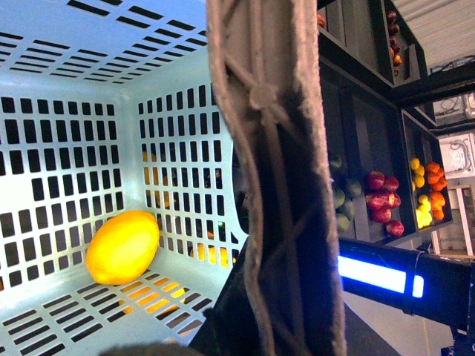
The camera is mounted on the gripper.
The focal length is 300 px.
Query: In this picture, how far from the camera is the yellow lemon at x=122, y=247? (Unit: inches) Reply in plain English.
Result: From the viewpoint of this photo, the yellow lemon at x=122, y=247 is 11.7in away.
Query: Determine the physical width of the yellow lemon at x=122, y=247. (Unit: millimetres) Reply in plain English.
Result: The yellow lemon at x=122, y=247 is roughly 85mm across.
